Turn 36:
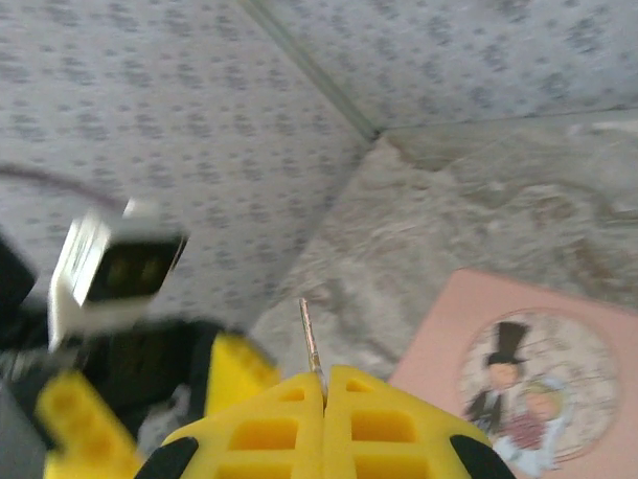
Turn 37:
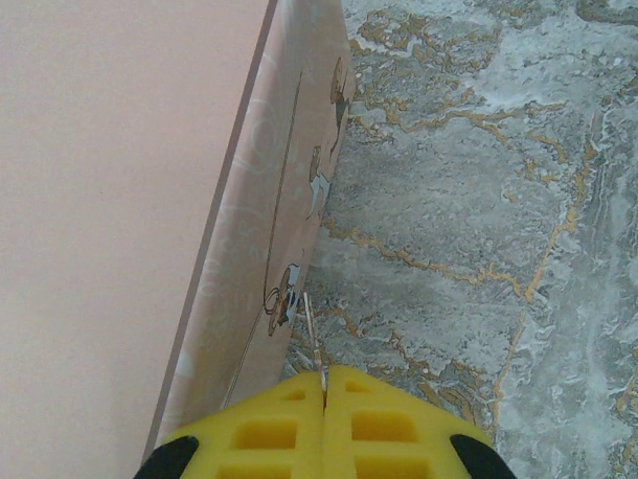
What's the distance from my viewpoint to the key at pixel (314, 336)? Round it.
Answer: The depth is 15cm.
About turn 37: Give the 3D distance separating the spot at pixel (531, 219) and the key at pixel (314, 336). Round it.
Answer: ~9cm
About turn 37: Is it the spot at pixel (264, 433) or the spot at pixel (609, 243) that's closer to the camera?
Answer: It's the spot at pixel (264, 433).
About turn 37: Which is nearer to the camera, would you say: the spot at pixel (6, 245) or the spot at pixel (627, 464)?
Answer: I'd say the spot at pixel (6, 245).
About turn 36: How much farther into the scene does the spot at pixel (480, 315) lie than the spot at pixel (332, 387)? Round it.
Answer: The gap is 29cm.
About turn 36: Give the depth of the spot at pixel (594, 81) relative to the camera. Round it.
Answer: It's 49cm away.
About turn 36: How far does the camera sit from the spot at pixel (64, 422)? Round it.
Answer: Depth: 15cm.
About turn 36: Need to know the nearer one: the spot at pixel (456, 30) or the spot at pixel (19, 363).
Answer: Looks like the spot at pixel (19, 363).
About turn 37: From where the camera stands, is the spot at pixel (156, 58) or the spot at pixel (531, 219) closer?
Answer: The spot at pixel (156, 58).
